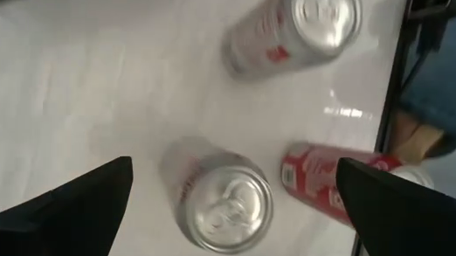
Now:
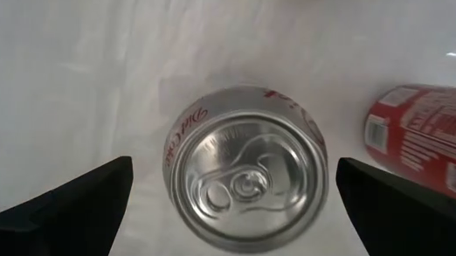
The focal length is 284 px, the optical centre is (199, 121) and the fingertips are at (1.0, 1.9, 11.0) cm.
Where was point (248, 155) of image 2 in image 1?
[231, 193]
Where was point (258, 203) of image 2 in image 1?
[239, 221]
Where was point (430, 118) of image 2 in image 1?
[317, 164]
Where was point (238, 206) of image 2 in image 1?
[228, 224]
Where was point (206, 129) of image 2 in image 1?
[207, 179]
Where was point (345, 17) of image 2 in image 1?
[264, 100]
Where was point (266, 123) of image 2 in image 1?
[239, 174]
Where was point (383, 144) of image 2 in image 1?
[293, 182]
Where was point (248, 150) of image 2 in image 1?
[231, 190]
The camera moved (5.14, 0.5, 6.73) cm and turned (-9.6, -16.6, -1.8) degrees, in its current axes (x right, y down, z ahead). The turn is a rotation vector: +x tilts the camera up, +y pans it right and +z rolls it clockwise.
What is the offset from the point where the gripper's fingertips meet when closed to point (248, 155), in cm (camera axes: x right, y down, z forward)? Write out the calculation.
In image 1: (231, 193)
Lens distortion: small
Corrected for the turn = (231, 193) rotated by (9.6, 16.6, 1.8) degrees = (316, 150)
Parallax in x = 316 - 248 = 68 px
Pixels from centre = 316 - 199 = 117 px
Depth = (focal length * move right - pixels from centre * move ahead) / parallax = (284 * 5.14 - 117 * 6.73) / 68 = (1459.76 - 787.41) / 68 = 672.35 / 68 = 9.9 cm
Right of the camera = (x - centre x) * depth / focal length = (248 - 199) * 9.9 / 284 = 1.7 cm
Down from the camera = (y - centre y) * depth / focal length = (155 - 121) * 9.9 / 284 = 1.2 cm
From the fingertips = (right, down, depth) - fingertips = (1.7, 1.2, 9.9) - (1.0, 1.9, 11.0) = (0.7, -0.7, -1.1) cm
If I closed now, would that point be between the fingertips? maybe
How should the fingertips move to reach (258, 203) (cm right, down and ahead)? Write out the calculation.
In image 1: (239, 221)
Lens distortion: small
Corrected for the turn = (239, 221) rotated by (9.6, 16.6, 1.8) degrees = (323, 178)
Parallax in x = 323 - 258 = 65 px
Pixels from centre = 323 - 199 = 124 px
Depth = (focal length * move right - pixels from centre * move ahead) / parallax = (284 * 5.14 - 124 * 6.73) / 65 = (1459.76 - 834.52) / 65 = 625.24 / 65 = 9.6 cm
Right of the camera = (x - centre x) * depth / focal length = (258 - 199) * 9.6 / 284 = 2.0 cm
Down from the camera = (y - centre y) * depth / focal length = (203 - 121) * 9.6 / 284 = 2.8 cm
From the fingertips = (right, down, depth) - fingertips = (2.0, 2.8, 9.6) - (1.0, 1.9, 11.0) = (1.0, 0.9, -1.4) cm
If I closed now, would that point be between the fingertips? yes
